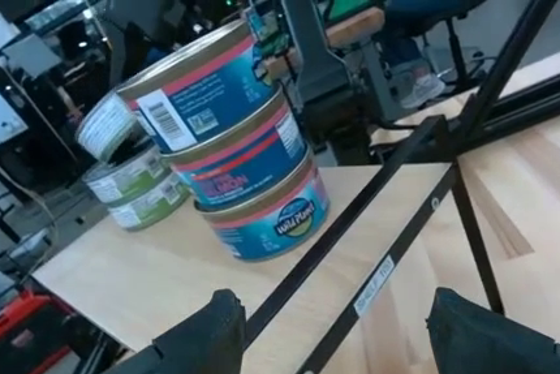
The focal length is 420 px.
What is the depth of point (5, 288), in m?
2.782
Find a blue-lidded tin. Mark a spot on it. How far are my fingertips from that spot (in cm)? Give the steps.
Where the fingertips would meet: at (336, 312), depth ≈ 11.0 cm
Blue-lidded tin: at (236, 164), depth ≈ 23.4 cm
Forward = object depth - fingertip depth = 23.4 - 11.0 = 12.4 cm
Right of the fingertips ≈ -4.4 cm
Down from the fingertips ≈ -6.0 cm
Straight-line distance = √(forward² + right² + down²) = √(12.4² + (-4.4)² + (-6.0)²) = 14.5 cm
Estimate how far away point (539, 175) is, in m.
0.447
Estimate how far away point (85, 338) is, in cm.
58.9
